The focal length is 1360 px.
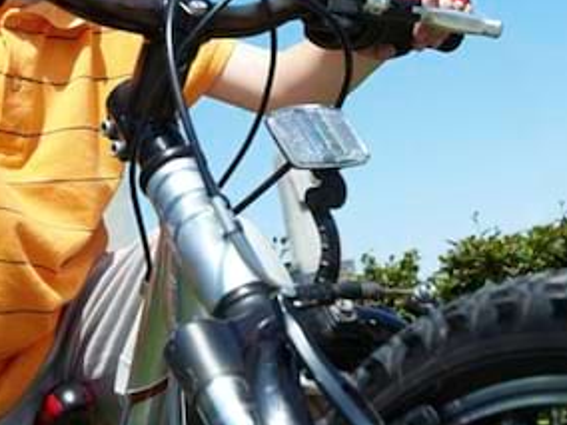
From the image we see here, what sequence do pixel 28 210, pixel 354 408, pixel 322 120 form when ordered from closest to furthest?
pixel 354 408
pixel 322 120
pixel 28 210

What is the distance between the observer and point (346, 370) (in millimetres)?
1770

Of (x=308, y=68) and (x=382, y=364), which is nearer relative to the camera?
(x=382, y=364)

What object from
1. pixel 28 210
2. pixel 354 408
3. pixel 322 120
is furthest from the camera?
pixel 28 210

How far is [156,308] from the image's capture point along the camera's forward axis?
6.66ft

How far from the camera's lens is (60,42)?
2.60 metres

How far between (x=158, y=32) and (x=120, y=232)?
110 inches

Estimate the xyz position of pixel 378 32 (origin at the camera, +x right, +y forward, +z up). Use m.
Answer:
(0.15, 2.10, 0.28)

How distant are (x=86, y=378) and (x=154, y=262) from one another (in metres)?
0.59

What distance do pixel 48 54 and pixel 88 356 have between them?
1.90ft

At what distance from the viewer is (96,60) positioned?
2.62 m

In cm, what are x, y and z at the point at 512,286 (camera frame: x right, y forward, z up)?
(24, 145, -8)

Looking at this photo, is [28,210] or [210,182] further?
[28,210]

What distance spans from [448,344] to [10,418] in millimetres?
1249

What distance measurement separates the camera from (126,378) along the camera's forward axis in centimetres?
238

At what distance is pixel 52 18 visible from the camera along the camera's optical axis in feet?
8.51

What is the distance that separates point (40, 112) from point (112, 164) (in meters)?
0.17

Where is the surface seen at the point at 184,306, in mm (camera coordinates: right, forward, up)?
(-133, 1834, -126)

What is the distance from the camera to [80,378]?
255 cm

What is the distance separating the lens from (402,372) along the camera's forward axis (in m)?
1.53

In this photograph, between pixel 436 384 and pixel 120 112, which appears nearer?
pixel 436 384

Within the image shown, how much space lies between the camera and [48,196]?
2.47m

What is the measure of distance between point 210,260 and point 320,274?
0.16 meters
